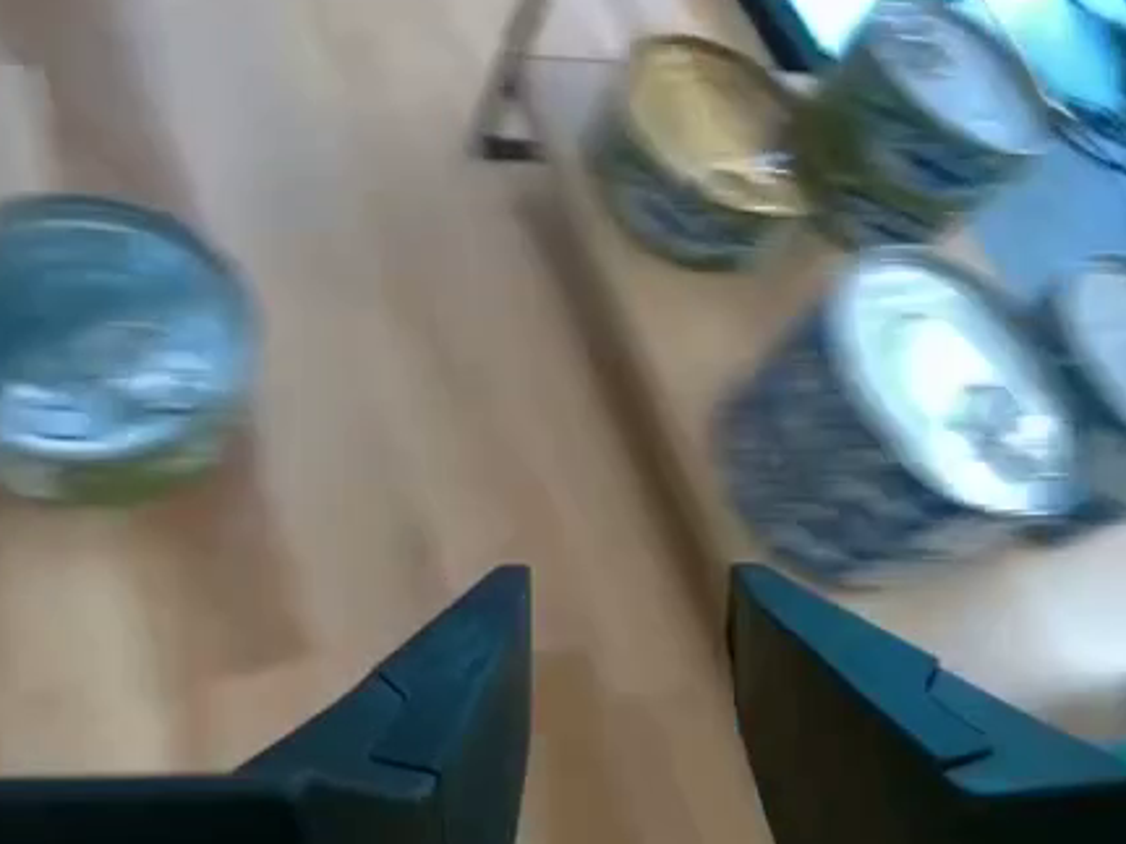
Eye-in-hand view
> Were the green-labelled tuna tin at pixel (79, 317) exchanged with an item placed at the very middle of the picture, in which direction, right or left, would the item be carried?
left
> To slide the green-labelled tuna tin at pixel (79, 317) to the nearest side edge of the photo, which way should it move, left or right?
left
